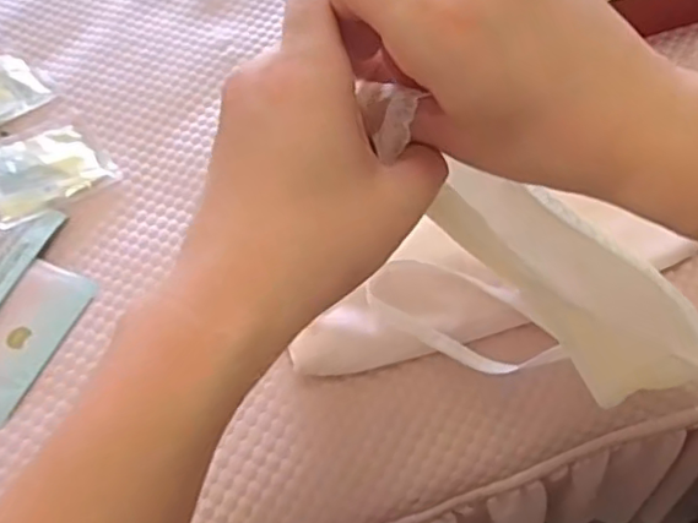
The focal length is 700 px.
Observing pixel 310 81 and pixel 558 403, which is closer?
pixel 310 81

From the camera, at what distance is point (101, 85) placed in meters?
0.70

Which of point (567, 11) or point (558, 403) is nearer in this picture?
point (567, 11)

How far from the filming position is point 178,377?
237 millimetres

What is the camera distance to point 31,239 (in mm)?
608

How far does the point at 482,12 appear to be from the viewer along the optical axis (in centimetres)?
23.0

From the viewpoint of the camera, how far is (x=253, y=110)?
25.8 cm

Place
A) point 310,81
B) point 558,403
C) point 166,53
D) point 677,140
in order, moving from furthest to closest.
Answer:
point 166,53 > point 558,403 > point 310,81 > point 677,140

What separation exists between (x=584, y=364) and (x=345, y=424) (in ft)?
0.55

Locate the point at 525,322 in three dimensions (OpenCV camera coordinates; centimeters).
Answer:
(12.9, 4.4, 50.1)

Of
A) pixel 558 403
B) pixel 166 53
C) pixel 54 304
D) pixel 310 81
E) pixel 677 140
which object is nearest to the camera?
pixel 677 140

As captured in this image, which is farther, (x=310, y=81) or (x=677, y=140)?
(x=310, y=81)

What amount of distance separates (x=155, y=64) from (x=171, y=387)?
532 mm

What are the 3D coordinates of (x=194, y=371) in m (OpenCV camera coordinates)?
(-0.046, 0.034, 0.239)

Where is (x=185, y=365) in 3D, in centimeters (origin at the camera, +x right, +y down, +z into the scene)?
(-4.9, 3.2, 23.8)

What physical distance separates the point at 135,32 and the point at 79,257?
0.25 meters

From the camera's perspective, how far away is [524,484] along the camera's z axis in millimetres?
500

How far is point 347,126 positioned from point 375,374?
27.7 cm

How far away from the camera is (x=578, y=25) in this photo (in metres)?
0.24

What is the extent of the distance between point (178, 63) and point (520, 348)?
0.43 metres

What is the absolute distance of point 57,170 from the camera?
2.114 feet

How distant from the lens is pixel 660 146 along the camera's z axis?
22.9cm

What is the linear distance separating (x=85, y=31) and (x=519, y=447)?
574mm
